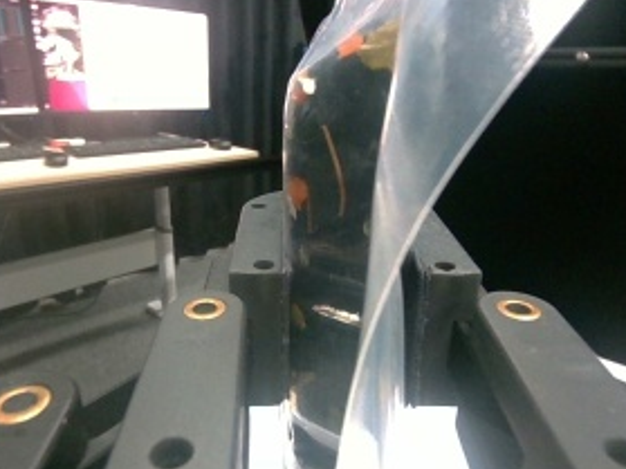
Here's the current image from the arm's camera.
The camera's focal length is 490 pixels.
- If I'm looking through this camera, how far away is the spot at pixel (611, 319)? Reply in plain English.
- Estimated at 1091 millimeters.
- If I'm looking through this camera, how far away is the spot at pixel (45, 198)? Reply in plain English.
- Estimated at 1018 millimeters.
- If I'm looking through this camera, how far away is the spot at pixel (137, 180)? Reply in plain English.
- Estimated at 1173 millimeters.
